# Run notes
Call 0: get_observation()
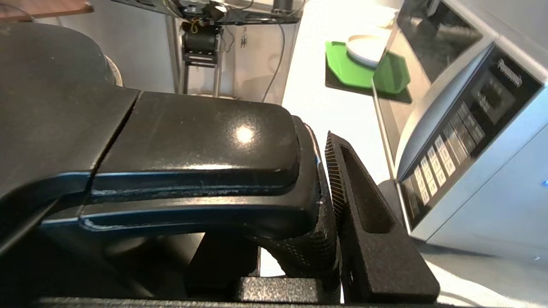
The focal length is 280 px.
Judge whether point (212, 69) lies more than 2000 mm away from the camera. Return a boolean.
false
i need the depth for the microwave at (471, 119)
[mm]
316 mm
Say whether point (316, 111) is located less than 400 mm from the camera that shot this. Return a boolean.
false
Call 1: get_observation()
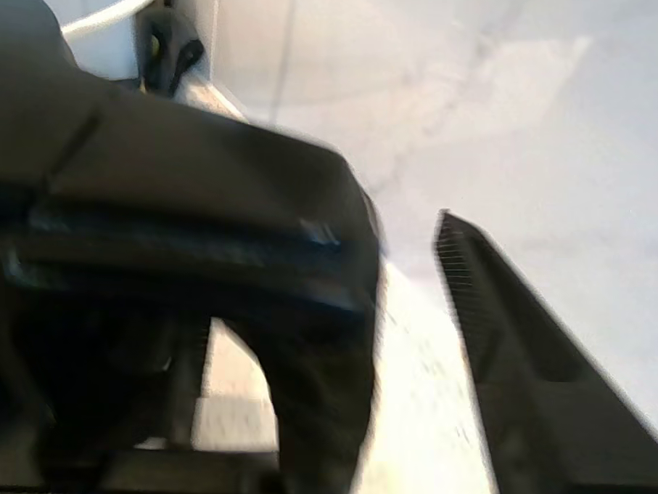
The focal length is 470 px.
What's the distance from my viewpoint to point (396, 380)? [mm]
263 mm
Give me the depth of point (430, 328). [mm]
246 mm
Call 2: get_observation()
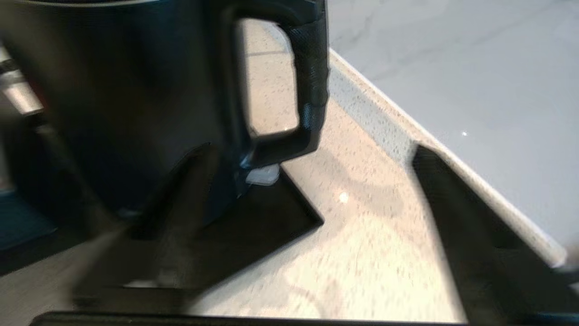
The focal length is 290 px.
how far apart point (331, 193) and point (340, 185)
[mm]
14 mm
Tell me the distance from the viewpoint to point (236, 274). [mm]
228 mm
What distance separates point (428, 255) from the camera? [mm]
261 mm
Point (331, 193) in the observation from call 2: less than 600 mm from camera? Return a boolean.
true
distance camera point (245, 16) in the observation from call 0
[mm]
1166 mm
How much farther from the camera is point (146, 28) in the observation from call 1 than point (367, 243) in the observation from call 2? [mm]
131 mm
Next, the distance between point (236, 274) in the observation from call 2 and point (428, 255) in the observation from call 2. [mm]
169 mm
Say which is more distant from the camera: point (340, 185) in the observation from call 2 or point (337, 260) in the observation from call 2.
point (340, 185) in the observation from call 2
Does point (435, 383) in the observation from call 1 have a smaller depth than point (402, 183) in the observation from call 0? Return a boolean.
true
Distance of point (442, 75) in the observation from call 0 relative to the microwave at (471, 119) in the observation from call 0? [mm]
81 mm
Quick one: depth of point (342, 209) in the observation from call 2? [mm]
275 mm
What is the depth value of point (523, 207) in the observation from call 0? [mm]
332 mm
